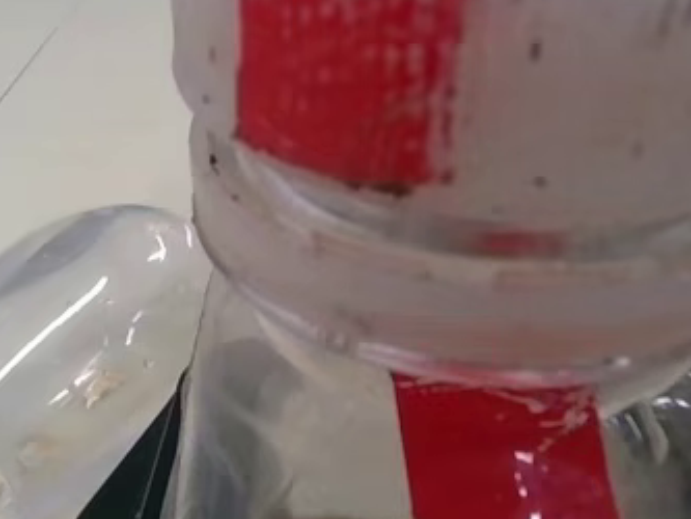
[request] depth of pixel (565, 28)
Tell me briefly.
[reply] 2.6 in from the camera.
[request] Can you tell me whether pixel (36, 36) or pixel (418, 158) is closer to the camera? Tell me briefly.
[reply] Closer: pixel (418, 158)
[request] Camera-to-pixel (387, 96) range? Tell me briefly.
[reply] Looks like 2.7 in.
